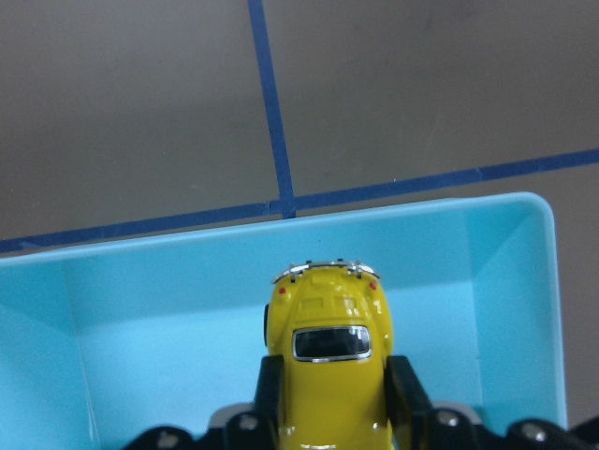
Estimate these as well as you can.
1. Is the car at [329, 323] in excess of 3 in from the lens? True or false?
true
2. Need depth of the surface at [547, 161] from the camera. Use a full sentence.
The surface at [547, 161] lies at roughly 11.7 in from the camera.
3. Estimate how far the car at [329, 323] lies from the surface at [323, 211] in the physical scene. Use a full sentence.
Taking depth into account, the surface at [323, 211] and the car at [329, 323] are 6.5 in apart.
